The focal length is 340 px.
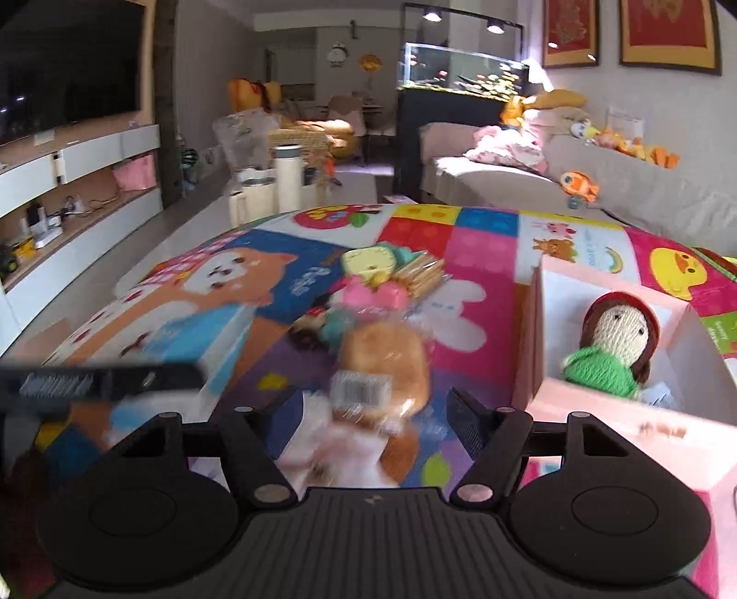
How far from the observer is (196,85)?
2549 millimetres

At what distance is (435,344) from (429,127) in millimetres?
2061

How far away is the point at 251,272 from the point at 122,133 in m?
2.244

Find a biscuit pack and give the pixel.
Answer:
(422, 276)

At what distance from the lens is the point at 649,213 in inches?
36.16

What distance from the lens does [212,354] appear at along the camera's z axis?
17.6 centimetres

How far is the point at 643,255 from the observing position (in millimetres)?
408

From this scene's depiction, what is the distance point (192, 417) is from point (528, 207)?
121.2 cm

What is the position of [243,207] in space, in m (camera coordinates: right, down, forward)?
(-0.310, -0.249, 0.752)

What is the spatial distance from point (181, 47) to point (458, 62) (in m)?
2.515

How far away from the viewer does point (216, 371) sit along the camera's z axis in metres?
0.174

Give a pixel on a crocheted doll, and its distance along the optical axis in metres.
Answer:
(612, 346), 0.227 metres

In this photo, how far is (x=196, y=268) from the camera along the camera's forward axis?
0.393 meters

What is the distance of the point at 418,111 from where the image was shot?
2028 millimetres

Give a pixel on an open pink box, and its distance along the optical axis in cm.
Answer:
(612, 415), 15.6 cm

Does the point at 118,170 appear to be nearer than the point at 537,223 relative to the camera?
No

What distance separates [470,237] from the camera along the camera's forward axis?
1.523 ft

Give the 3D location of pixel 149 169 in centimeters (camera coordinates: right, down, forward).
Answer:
(-167.3, -106.2, 200.5)

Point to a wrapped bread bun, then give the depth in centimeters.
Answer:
[384,364], 21.3 centimeters

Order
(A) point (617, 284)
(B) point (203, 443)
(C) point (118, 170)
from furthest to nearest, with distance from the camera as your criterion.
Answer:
(C) point (118, 170) → (A) point (617, 284) → (B) point (203, 443)

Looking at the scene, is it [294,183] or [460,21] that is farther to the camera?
[460,21]
